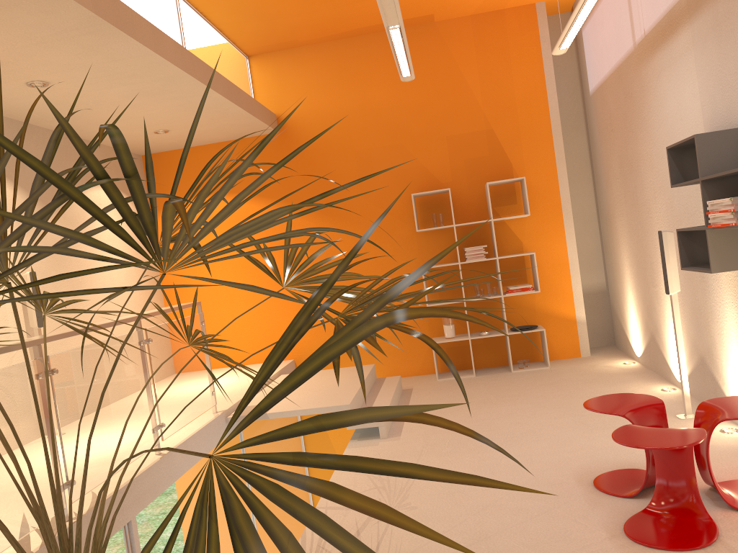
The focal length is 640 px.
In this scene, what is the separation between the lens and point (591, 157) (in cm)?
732

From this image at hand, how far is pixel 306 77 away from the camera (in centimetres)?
719

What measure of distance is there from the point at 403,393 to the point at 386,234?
182 centimetres

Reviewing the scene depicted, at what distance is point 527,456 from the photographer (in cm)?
411

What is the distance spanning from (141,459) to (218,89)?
3049 millimetres

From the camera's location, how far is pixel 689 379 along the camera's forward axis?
195 inches

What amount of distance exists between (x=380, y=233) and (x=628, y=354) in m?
2.94

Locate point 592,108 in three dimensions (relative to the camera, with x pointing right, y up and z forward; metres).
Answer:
(2.39, 1.80, 6.84)

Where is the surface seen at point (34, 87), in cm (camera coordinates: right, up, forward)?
(-238, 135, 454)

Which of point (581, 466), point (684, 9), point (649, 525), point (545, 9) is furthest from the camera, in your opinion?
point (545, 9)

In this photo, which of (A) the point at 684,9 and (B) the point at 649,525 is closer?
(B) the point at 649,525

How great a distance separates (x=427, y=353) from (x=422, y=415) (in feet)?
20.3

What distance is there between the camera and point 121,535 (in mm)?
3516

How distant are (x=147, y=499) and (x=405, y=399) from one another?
289 cm

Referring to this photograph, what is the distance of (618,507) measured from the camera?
3.21 meters

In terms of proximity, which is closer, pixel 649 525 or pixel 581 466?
pixel 649 525

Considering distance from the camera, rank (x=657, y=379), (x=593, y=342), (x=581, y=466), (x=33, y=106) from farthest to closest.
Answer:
1. (x=593, y=342)
2. (x=657, y=379)
3. (x=581, y=466)
4. (x=33, y=106)

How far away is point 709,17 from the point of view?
377 cm

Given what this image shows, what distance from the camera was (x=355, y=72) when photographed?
23.3 ft

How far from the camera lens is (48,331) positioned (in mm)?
5369

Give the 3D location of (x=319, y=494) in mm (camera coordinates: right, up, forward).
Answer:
(-75, -333, 976)

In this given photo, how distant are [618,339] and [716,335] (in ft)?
9.20

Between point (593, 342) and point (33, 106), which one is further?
point (593, 342)
